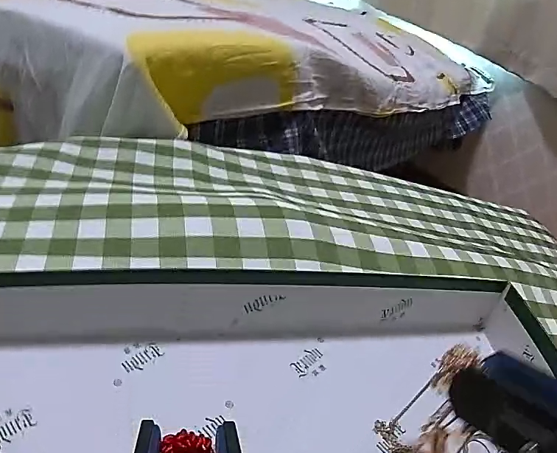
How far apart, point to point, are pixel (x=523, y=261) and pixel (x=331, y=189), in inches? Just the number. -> 6.9
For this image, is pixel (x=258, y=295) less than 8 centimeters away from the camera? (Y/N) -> N.
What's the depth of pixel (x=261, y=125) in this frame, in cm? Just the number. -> 50.2
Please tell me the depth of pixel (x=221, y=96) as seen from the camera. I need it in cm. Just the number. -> 43.7
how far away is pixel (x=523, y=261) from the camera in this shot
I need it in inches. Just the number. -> 13.4
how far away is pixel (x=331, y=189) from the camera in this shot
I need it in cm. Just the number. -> 39.6
